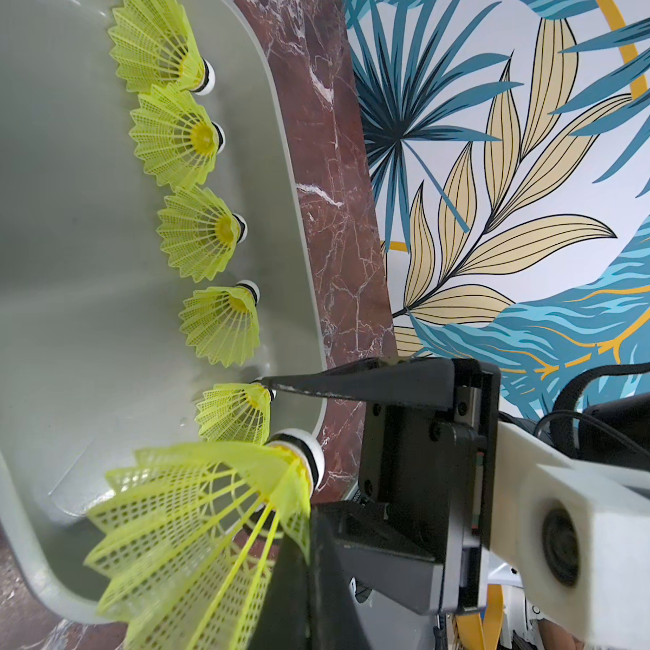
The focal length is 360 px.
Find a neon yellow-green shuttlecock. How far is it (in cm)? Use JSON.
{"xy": [178, 136], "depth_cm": 29.0}
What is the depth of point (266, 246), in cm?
35.3
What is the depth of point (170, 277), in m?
0.285
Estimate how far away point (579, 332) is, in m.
0.582
